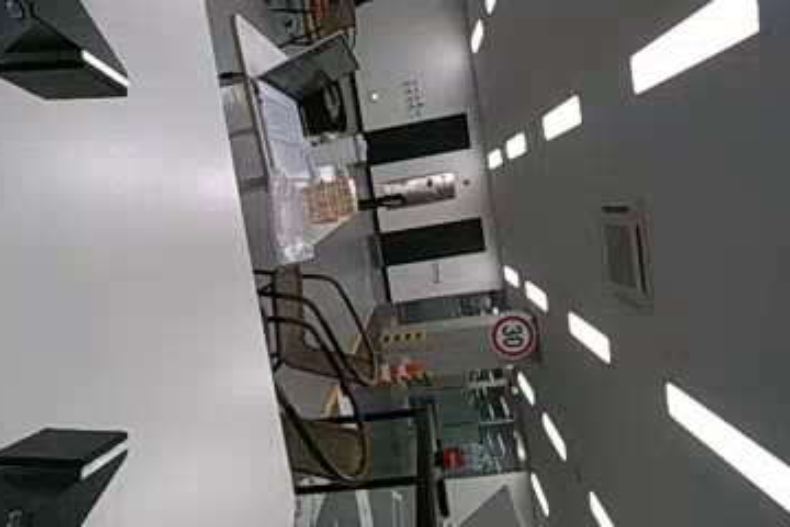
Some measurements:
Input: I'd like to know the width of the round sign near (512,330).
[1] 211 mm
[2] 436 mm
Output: [2]
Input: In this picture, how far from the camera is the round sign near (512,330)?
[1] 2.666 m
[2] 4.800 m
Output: [2]
